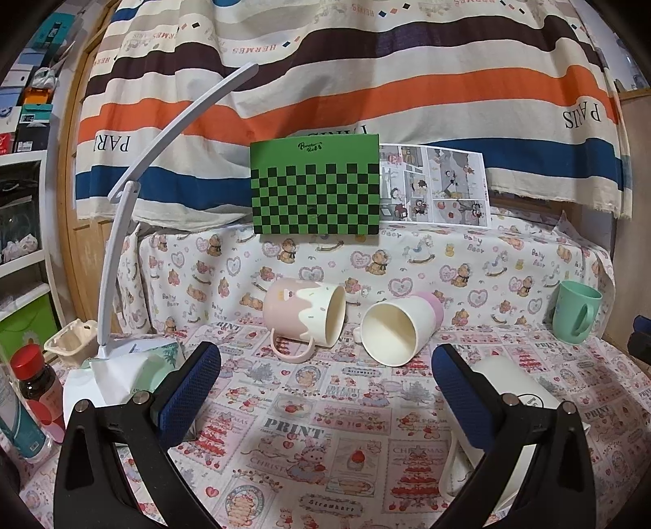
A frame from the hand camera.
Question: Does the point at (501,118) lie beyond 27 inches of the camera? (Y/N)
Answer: N.

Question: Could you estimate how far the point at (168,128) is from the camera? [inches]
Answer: 7.7 inches.

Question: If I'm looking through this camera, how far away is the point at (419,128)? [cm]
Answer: 39.2 centimeters.

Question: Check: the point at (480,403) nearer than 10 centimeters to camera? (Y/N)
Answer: Y.

